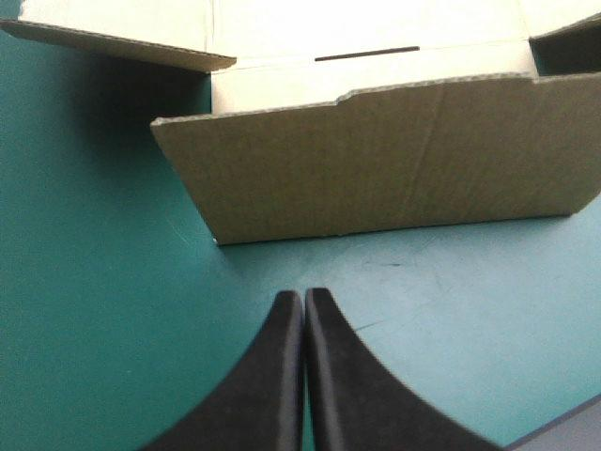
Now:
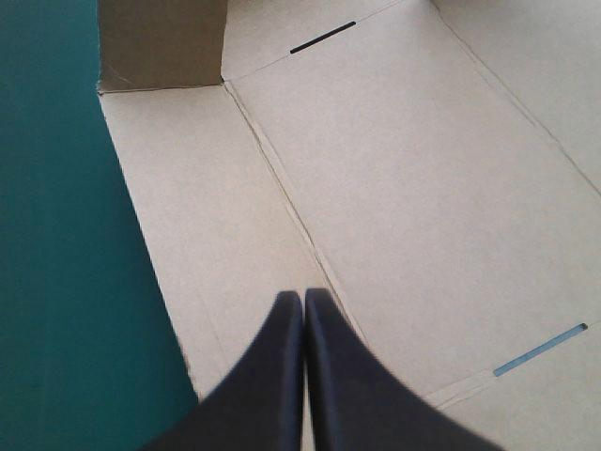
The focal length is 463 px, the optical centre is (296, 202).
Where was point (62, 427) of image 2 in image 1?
out of view
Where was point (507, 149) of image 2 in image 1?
out of view
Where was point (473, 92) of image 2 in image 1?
out of view
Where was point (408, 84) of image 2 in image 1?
out of view
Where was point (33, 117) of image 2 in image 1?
out of view
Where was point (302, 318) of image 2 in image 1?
on the gripper
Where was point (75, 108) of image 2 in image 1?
out of view
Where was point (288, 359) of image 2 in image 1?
on the gripper
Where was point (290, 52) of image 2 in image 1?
out of view
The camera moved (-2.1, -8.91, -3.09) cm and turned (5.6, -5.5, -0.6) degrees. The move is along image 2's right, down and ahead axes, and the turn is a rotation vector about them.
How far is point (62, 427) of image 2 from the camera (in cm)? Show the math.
In image 1: out of view, so can't triangulate
Depth ≈ 28.5 cm
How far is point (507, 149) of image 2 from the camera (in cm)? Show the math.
In image 1: out of view, so can't triangulate
Depth ≈ 31.4 cm
